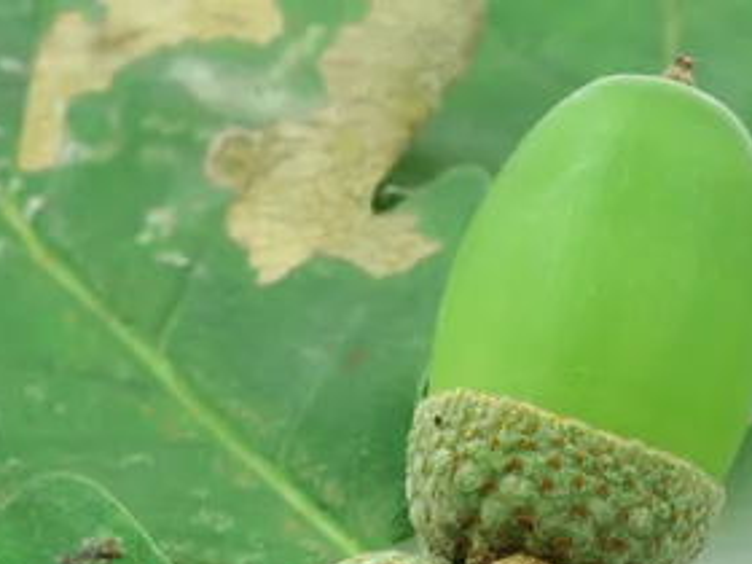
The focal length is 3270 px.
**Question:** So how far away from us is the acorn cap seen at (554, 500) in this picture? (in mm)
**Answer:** 160 mm from the camera.

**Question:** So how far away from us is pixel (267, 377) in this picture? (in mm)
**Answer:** 192 mm from the camera.

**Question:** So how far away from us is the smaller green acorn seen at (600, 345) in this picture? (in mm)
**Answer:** 159 mm from the camera.

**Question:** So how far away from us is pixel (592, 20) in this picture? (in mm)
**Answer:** 212 mm from the camera.

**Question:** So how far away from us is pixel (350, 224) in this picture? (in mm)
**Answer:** 200 mm from the camera.

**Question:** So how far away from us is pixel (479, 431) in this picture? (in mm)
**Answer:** 161 mm from the camera.

